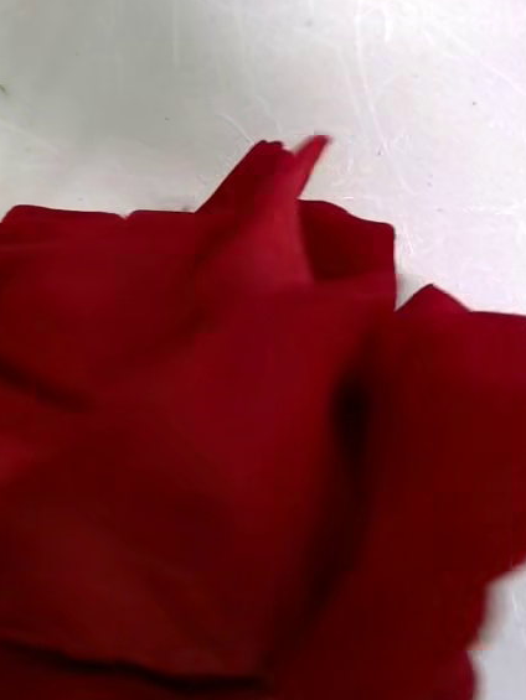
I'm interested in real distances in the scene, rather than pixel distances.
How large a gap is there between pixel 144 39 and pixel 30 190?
0.036 m

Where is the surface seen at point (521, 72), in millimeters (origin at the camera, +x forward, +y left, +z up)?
(78, -42, 45)

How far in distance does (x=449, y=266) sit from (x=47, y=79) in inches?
3.18

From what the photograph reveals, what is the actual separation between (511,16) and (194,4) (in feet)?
0.171

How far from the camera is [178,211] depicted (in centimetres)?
8.3

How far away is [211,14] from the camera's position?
8.1 centimetres

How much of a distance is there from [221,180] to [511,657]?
0.113 meters

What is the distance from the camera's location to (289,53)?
0.265 feet

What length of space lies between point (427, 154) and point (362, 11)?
2.5 centimetres

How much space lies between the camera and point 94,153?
89 millimetres

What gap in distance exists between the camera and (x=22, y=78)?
8.8cm

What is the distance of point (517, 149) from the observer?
0.080 metres

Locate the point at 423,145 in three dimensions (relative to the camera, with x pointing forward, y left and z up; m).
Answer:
(0.082, -0.027, 0.035)

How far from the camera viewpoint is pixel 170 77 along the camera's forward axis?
84 millimetres

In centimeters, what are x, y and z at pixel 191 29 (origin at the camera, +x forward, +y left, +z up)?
(8.2, 1.2, 5.6)

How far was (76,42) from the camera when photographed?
8.5 centimetres

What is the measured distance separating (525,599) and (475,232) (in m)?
0.074

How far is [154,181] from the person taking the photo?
0.292 feet
